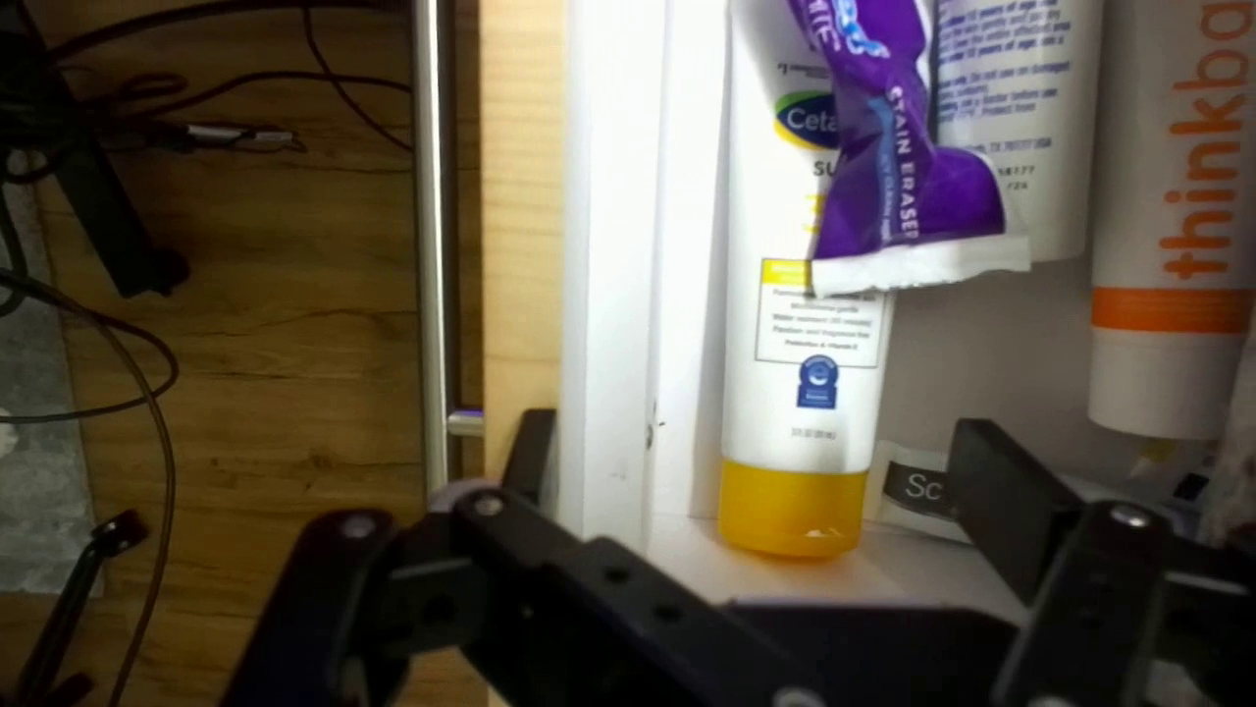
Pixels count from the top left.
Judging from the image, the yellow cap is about 4.2 centimeters long.
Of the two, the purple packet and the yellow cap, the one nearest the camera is the purple packet.
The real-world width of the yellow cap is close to 2.6 centimeters.
